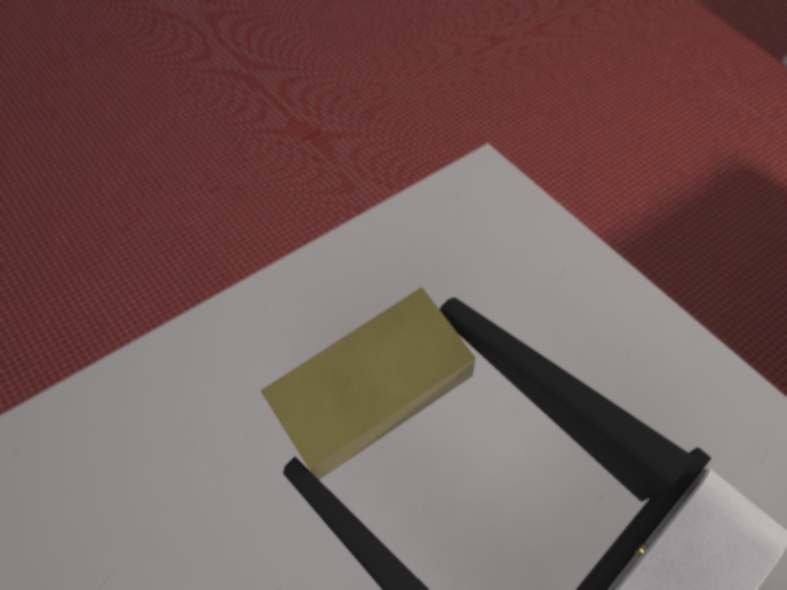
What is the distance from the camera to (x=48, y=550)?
1.286 ft

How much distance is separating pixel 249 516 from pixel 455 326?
0.18 meters

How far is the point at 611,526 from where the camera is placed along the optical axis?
15.89 inches

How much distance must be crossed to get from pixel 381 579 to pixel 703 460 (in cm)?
11.6

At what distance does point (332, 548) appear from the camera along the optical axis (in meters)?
0.40

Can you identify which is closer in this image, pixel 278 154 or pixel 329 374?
pixel 329 374

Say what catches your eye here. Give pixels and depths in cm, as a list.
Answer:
- block (369, 383): 27.4 cm

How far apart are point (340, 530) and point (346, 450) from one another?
0.03 m

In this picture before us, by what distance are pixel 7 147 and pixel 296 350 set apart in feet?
5.25

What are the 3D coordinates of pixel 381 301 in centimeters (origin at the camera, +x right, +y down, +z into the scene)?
(-0.8, 0.4, 48.4)

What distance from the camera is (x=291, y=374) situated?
276 millimetres

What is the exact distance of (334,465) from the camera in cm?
28.1

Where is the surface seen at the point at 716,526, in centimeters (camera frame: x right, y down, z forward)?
(10.1, 7.3, 24.1)

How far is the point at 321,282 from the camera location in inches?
19.37

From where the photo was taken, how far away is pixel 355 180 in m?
1.73

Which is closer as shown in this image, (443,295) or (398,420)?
(398,420)

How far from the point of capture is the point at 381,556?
250mm

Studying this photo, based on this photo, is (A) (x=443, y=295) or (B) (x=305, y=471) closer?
(B) (x=305, y=471)
